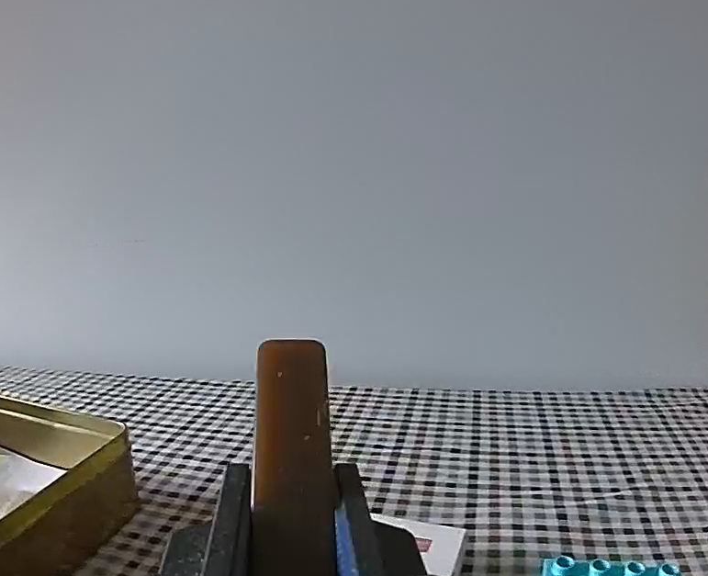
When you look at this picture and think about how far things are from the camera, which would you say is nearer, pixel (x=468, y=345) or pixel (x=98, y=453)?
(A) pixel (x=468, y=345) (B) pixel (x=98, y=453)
B
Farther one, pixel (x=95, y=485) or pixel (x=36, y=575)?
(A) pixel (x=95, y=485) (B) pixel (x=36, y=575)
A
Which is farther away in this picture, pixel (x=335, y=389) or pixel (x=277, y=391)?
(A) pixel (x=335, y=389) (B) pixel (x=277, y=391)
A
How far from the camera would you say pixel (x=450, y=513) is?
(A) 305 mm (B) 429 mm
A
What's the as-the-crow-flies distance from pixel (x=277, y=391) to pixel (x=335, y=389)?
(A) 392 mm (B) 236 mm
A
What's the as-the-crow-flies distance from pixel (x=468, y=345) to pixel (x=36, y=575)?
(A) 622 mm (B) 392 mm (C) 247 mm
B
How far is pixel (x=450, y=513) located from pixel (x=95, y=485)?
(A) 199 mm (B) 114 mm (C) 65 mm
A
